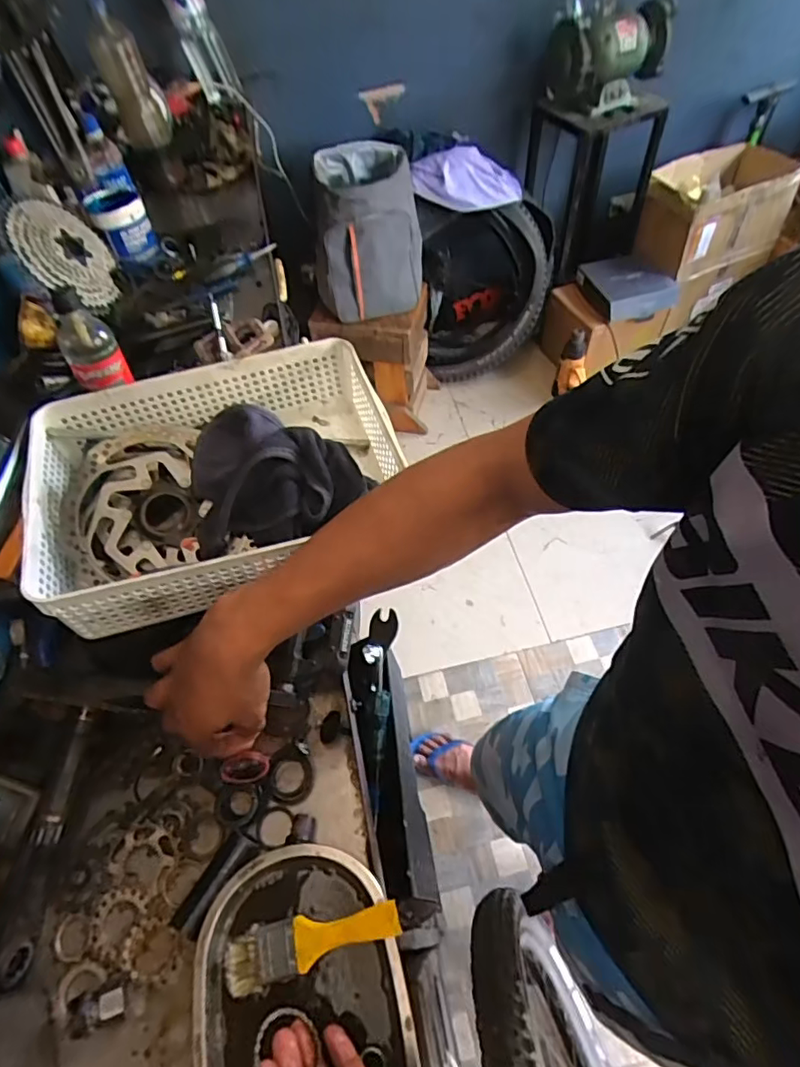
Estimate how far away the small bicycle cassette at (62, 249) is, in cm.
92.2
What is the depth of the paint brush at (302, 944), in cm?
43.4
